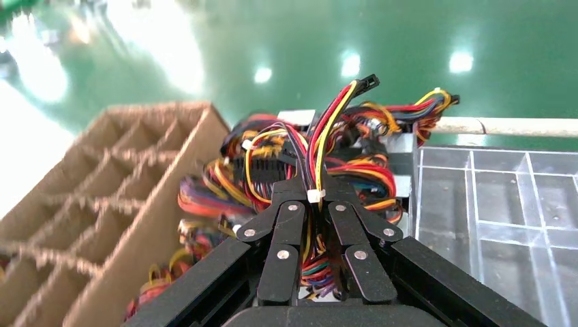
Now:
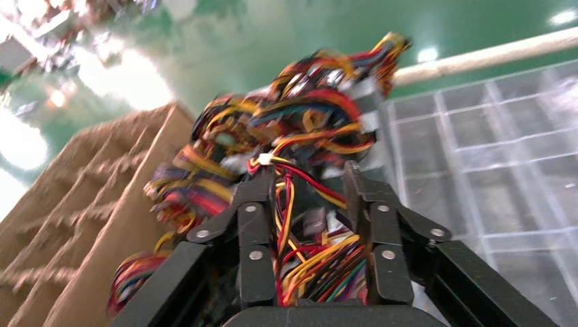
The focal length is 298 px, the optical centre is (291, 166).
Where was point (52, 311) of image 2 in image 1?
[74, 310]
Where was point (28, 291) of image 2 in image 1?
[49, 271]
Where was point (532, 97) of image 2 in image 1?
[568, 176]
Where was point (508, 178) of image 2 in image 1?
[522, 258]
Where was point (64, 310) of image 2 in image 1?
[85, 311]
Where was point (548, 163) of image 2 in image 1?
[564, 254]
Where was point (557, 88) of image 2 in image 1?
out of view
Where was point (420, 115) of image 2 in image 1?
[449, 167]
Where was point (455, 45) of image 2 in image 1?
[502, 103]
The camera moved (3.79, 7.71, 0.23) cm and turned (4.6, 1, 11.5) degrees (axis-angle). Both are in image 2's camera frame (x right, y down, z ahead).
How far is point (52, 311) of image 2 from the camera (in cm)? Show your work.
Match in image 1: (74, 310)
Lens distortion: small
Corrected for the turn = (74, 310) rotated by (-4.6, -1, -11.5) degrees = (93, 387)
Disparity in y = 387 − 311 = 76 px
Pixels from centre = 387 − 166 = 221 px
Depth = (focal length × move down − pixels from centre × move ahead) / disparity = (298 × 7.71 − 221 × 0.23) / 76 = (2297.58 − 50.83) / 76 = 2246.75 / 76 = 29.6 cm
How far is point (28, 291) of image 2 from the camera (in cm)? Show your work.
Match in image 1: (49, 271)
Lens distortion: small
Corrected for the turn = (49, 271) rotated by (-4.6, -1, -11.5) degrees = (60, 350)
Disparity in y = 350 − 291 = 59 px
Pixels from centre = 350 − 166 = 184 px
Depth = (focal length × move down − pixels from centre × move ahead) / disparity = (298 × 7.71 − 184 × 0.23) / 59 = (2297.58 − 42.32) / 59 = 2255.26 / 59 = 38.2 cm
